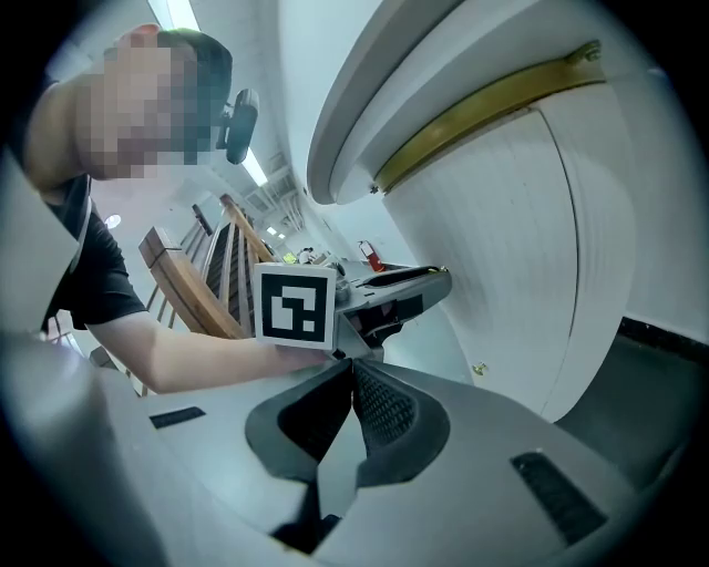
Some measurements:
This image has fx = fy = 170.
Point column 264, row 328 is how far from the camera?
That's 0.13 meters.

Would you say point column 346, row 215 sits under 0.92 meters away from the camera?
No.

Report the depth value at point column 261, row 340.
Point column 261, row 340 sits about 0.13 meters away.

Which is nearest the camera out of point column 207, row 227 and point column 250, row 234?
I'd say point column 250, row 234.

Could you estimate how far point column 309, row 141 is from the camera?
Looks like 1.33 meters.

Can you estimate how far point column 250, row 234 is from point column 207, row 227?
That's roughly 2.62 meters.

